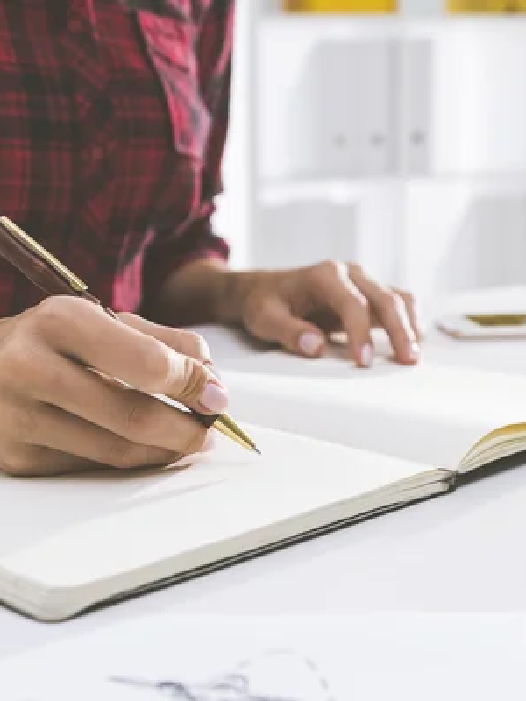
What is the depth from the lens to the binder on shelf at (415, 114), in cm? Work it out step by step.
Edge pixels: (416, 38), (413, 174)
Actual span across the view ≈ 31.6 cm
Span in the image = √((416 − 413)² + (174 − 38)²) = 136 px
Focal length ≈ 1180 px
Depth = focal length × actual span ÷ span in the image = 1180 × 31.6 ÷ 136 = 274.2 cm
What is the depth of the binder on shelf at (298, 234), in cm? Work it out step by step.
Edge pixels: (253, 235), (357, 230)
Actual span across the view ≈ 24.2 cm
Span in the image = √((357 − 253)² + (235 − 230)²) = 104 px
Depth = focal length × actual span ÷ span in the image = 1180 × 24.2 ÷ 104 = 274.6 cm
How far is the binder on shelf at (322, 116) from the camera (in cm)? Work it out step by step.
Edge pixels: (327, 41), (326, 175)
Actual span across the view ≈ 31.1 cm
Span in the image = √((327 − 326)² + (175 − 41)²) = 134 px
Depth = focal length × actual span ÷ span in the image = 1180 × 31.1 ÷ 134 = 273.9 cm
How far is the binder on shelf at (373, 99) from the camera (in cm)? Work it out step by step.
Edge pixels: (376, 41), (376, 175)
Actual span across the view ≈ 31.1 cm
Span in the image = 175 − 41 = 134 px
Depth = focal length × actual span ÷ span in the image = 1180 × 31.1 ÷ 134 = 273.9 cm
